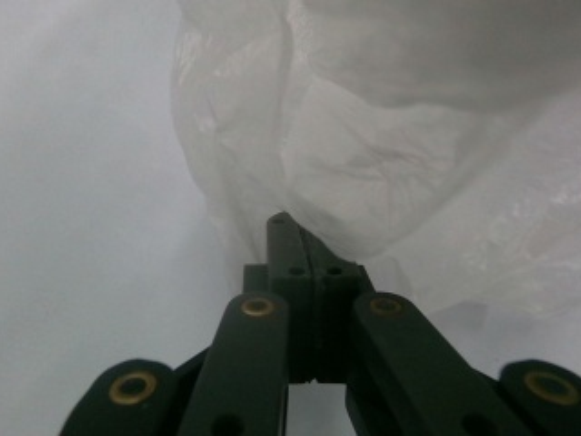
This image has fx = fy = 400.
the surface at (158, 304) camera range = 115 millimetres
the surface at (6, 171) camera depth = 124 millimetres
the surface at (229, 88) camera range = 135 millimetres
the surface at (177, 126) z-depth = 131 millimetres
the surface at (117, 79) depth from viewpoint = 143 millimetres
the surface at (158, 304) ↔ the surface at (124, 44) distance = 104 millimetres
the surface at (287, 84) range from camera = 143 millimetres
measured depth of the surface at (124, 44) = 150 millimetres
